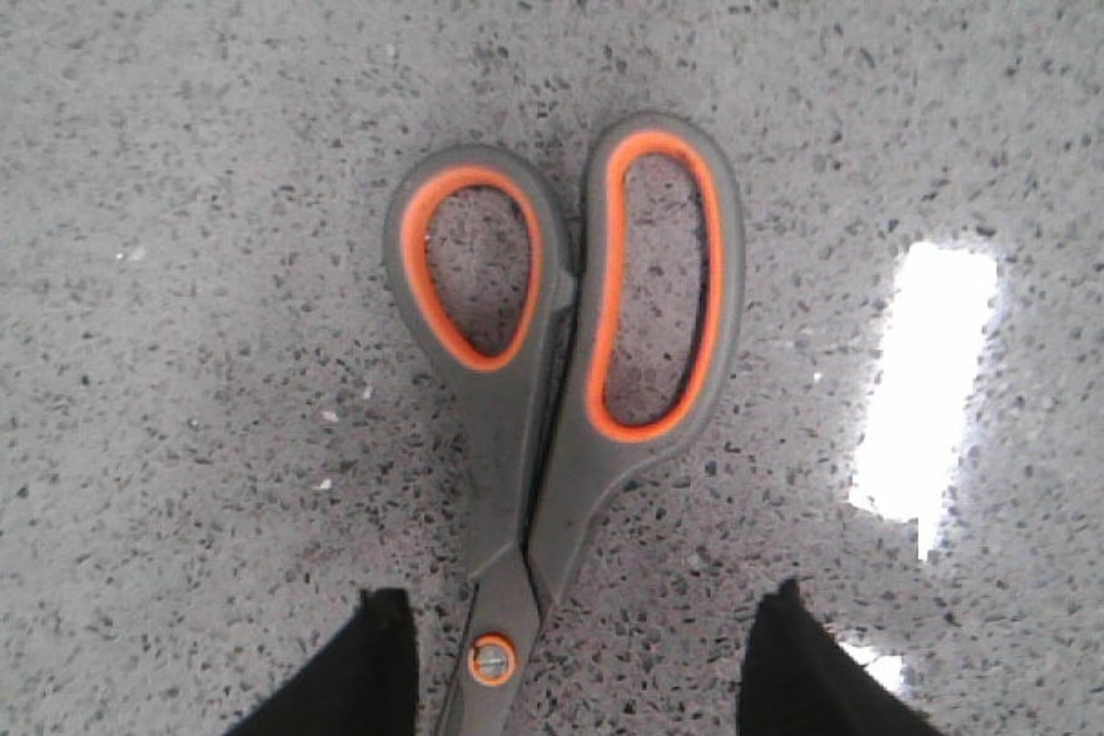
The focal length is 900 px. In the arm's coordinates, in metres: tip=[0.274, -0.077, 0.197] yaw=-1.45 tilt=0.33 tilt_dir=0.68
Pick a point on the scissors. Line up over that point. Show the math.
Scissors: at (549, 460)
Spot straight below the gripper: (641, 523)
Offset right in the image ≈ -0.021 m
Offset up in the image ≈ 0.014 m
Image right, in the arm's axes = (cos(yaw), sin(yaw)) = (cos(-1.45), sin(-1.45)) = (0.121, -0.993)
Image up, in the arm's axes = (-sin(yaw), cos(yaw)) = (0.993, 0.121)
Move = offset right * image right + offset up * image up = -0.021 * (0.121, -0.993) + 0.014 * (0.993, 0.121) = (0.011, 0.023) m
Goal = tip + move = (0.274, -0.077) + (0.011, 0.023) = (0.285, -0.054) m
Distance to move = sqrt(0.011^2 + 0.023^2) = 0.025 m
Already lined up (within 0.02 m)? 0.025 >= 0.02, so no
